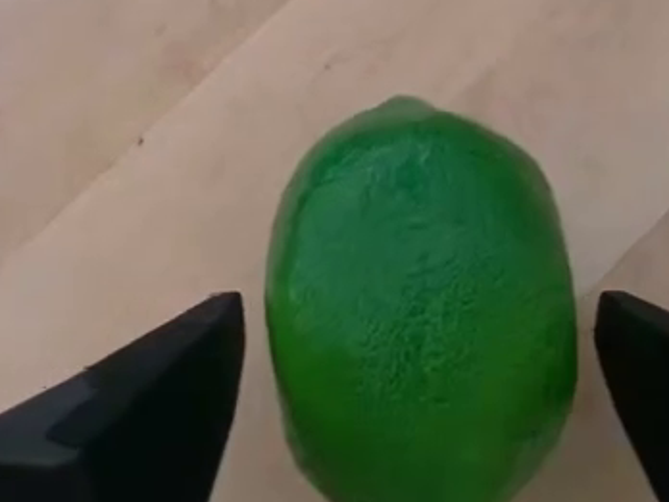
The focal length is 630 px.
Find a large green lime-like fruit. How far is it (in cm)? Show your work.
Position in the image: (420, 301)
Endpoints: (269, 338), (573, 304)
Apparent span = sqrt((573 - 269)**2 + (338 - 304)**2) = 306 px
True span ~ 4.3 cm
Distance = focal length * true span / apparent span = 630 * 4.3 / 306 = 8.9 cm
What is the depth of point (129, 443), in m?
0.067
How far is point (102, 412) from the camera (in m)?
0.065
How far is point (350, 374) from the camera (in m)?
0.082
